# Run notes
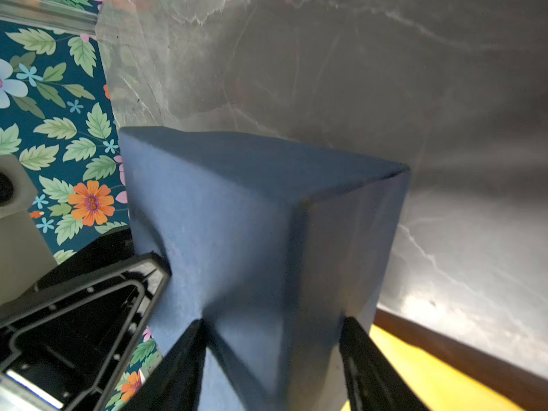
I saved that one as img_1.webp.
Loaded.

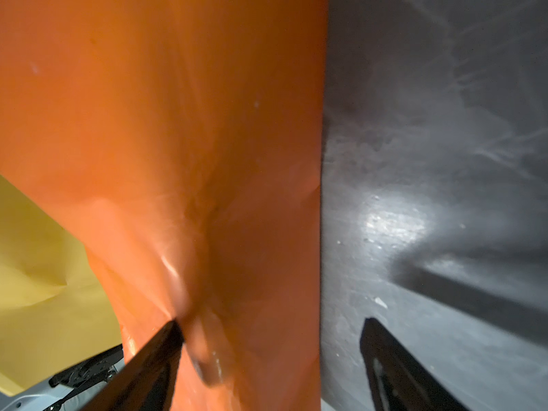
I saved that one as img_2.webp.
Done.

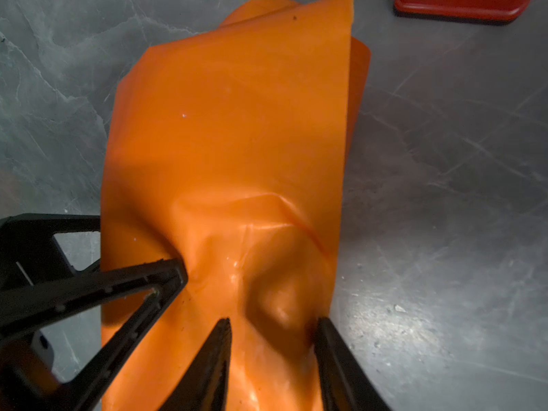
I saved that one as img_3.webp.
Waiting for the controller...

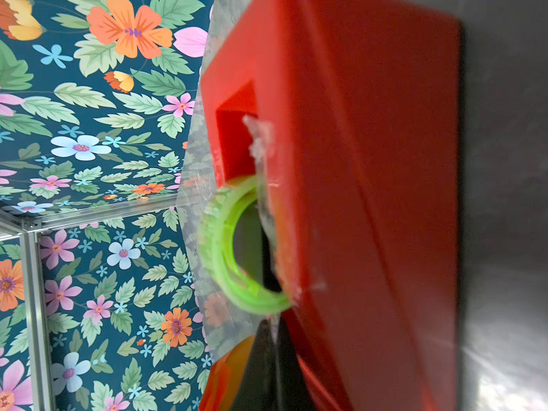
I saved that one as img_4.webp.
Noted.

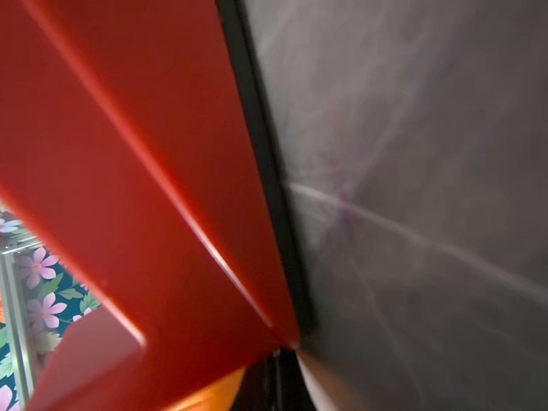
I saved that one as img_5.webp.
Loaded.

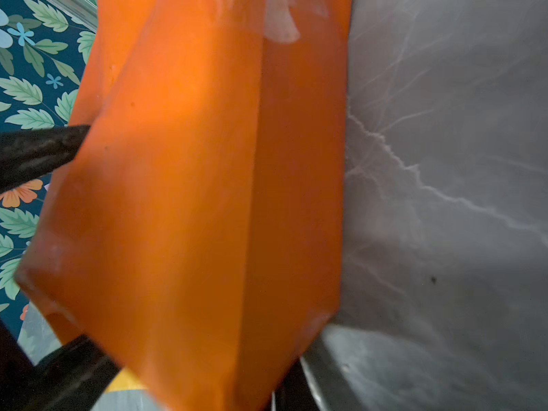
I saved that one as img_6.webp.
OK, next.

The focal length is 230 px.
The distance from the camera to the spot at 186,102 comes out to five centimetres.
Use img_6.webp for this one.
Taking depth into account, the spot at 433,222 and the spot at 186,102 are eight centimetres apart.
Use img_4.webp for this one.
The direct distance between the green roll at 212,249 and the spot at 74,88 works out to thirty-nine centimetres.
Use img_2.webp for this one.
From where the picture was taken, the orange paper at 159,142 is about six centimetres away.
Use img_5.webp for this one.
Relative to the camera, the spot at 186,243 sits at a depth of five centimetres.
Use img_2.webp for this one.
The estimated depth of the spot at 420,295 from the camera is ten centimetres.
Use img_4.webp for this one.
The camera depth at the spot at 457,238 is eight centimetres.
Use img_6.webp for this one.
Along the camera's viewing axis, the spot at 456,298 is seven centimetres out.
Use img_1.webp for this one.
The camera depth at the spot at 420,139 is twelve centimetres.
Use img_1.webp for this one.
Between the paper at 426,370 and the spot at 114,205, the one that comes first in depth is the paper at 426,370.
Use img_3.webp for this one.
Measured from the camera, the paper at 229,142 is ten centimetres away.
